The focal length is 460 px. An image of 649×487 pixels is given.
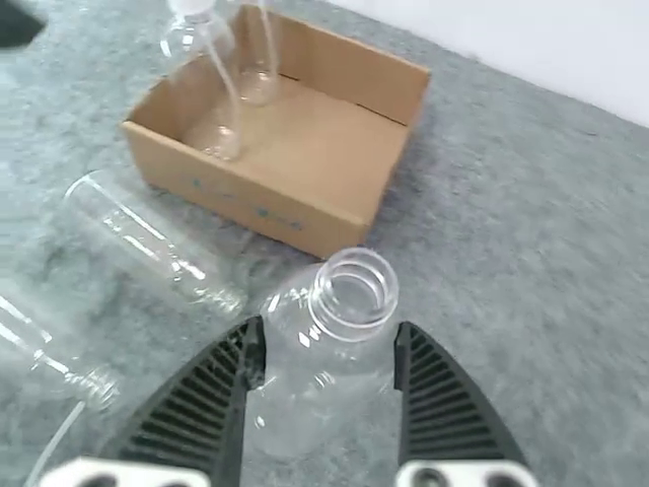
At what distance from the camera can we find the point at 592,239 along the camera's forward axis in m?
0.353

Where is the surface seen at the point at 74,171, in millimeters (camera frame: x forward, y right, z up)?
(312, -177, 50)

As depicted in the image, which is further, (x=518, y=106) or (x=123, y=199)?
(x=518, y=106)

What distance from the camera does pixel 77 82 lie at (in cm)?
35.7

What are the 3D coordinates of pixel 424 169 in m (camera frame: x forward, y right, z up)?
(0.365, 0.072, 0.060)

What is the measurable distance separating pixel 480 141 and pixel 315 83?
14.9cm

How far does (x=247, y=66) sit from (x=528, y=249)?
10.65 inches

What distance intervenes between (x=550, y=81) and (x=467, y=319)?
286 mm

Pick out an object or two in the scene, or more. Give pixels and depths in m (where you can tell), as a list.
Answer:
- clear uncapped bottle (341, 325)
- box (254, 203): 0.279 m

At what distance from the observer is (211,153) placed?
0.333m

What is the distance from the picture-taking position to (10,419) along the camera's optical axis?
227mm

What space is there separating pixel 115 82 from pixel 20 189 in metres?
0.116

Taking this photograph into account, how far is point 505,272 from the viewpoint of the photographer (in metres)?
0.323

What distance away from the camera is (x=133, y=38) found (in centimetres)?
39.5

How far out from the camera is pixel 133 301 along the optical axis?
26.9 cm

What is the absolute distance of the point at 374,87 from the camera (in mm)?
365

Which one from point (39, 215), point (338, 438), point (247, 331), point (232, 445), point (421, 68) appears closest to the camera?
point (232, 445)

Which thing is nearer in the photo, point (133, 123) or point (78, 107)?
point (133, 123)
